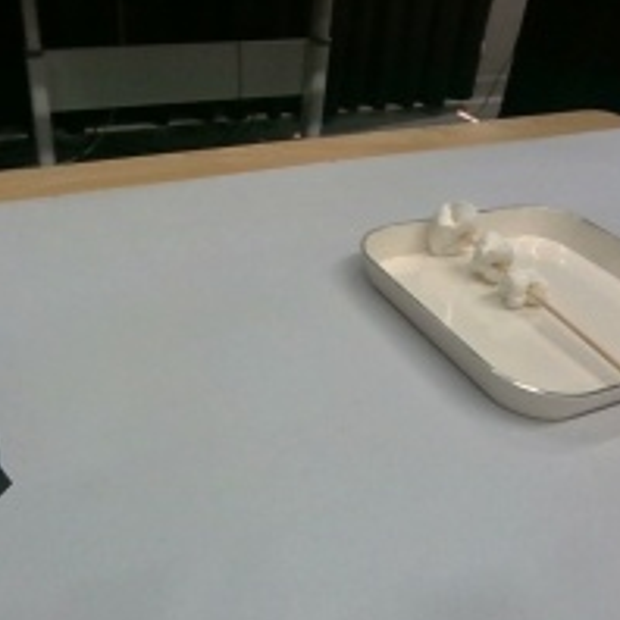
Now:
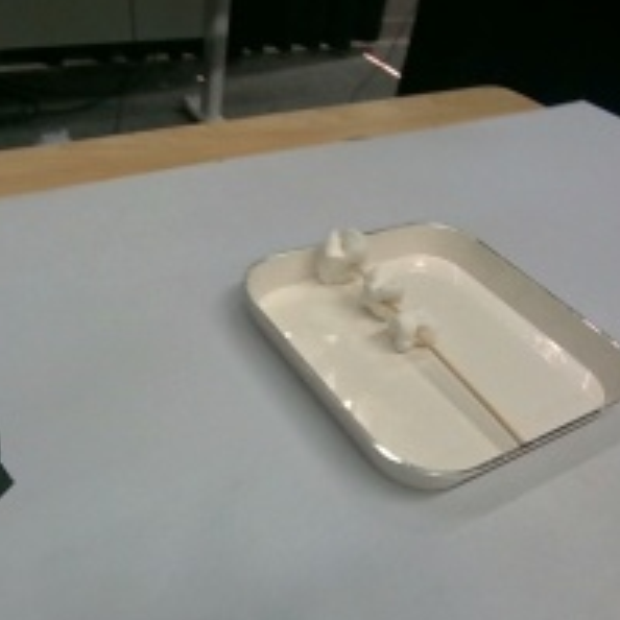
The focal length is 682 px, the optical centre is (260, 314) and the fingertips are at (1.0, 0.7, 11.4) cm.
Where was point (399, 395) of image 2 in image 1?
[512, 344]
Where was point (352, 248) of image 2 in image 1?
[462, 218]
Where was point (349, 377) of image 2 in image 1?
[463, 327]
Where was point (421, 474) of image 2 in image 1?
[539, 398]
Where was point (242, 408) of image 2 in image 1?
[363, 347]
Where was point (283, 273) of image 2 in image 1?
[397, 244]
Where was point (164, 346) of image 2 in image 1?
[288, 298]
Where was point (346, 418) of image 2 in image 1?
[463, 354]
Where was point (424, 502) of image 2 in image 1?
[541, 429]
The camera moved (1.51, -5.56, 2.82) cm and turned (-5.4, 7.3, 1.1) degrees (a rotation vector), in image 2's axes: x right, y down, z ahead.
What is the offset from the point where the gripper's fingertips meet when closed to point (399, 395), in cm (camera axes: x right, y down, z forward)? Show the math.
Match in image 1: (512, 344)
Lens distortion: small
Corrected for the turn = (512, 344) rotated by (5.4, -7.3, -1.1) degrees = (417, 276)
Disparity in y = 276 - 395 = -119 px
Pixels from centre = 276 - 314 = -38 px
Depth = (focal length * move down - pixels from centre * move ahead) / disparity = (682 * (-5.56) - (-38) * 2.82) / (-119) = (-3791.92 - (-107.16)) / (-119) = -3684.76 / (-119) = 31.0 cm
Right of the camera = (x - centre x) * depth / focal length = (399 - 260) * 31.0 / 682 = 6.3 cm
Down from the camera = (y - centre y) * depth / focal length = (395 - 314) * 31.0 / 682 = 3.7 cm
Offset = (right, down, depth) - fingertips = (6.3, 3.7, 31.0) - (1.0, 0.7, 11.4) = (5.3, 3.0, 19.6) cm
Would closing now pinch that exact spot? no
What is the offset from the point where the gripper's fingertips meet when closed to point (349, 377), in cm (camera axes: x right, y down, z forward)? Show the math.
Match in image 1: (463, 327)
Lens distortion: small
Corrected for the turn = (463, 327) rotated by (5.4, -7.3, -1.1) degrees = (371, 260)
Disparity in y = 260 - 377 = -117 px
Pixels from centre = 260 - 314 = -54 px
Depth = (focal length * move down - pixels from centre * move ahead) / disparity = (682 * (-5.56) - (-54) * 2.82) / (-117) = (-3791.92 - (-152.28)) / (-117) = -3639.64 / (-117) = 31.1 cm
Right of the camera = (x - centre x) * depth / focal length = (349 - 260) * 31.1 / 682 = 4.1 cm
Down from the camera = (y - centre y) * depth / focal length = (377 - 314) * 31.1 / 682 = 2.9 cm
Offset = (right, down, depth) - fingertips = (4.1, 2.9, 31.1) - (1.0, 0.7, 11.4) = (3.1, 2.2, 19.7) cm
Would closing now pinch that exact spot? no
